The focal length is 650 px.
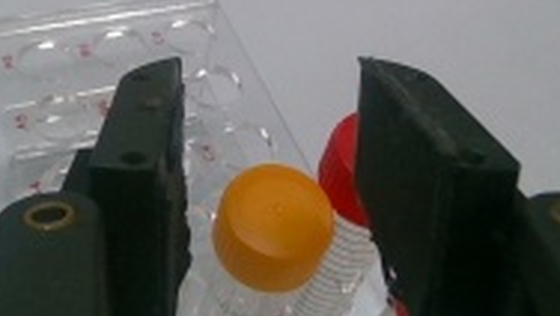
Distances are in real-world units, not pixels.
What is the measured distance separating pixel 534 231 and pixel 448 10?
313mm

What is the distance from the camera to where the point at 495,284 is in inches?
3.22

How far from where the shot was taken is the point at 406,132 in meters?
0.09

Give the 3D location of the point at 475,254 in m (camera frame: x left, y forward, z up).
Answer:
(-0.023, 0.081, -0.011)

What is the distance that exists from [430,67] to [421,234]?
0.26 m

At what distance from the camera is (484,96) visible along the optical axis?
12.89 inches

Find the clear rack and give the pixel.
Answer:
(81,46)

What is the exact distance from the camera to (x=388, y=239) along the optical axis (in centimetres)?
9.5

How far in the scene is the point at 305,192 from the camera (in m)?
0.11

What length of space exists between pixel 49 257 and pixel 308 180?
5.5 centimetres

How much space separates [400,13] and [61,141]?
0.758 feet

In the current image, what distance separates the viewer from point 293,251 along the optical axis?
4.48 inches

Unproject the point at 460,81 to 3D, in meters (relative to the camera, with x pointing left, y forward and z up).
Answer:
(-0.088, 0.331, 0.038)

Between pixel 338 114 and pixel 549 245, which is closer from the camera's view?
pixel 549 245

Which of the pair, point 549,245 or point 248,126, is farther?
point 248,126

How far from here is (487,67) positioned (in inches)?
13.45

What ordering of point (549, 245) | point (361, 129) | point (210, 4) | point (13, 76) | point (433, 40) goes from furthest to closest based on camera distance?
point (433, 40) > point (210, 4) > point (13, 76) > point (361, 129) > point (549, 245)

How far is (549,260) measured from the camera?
68mm
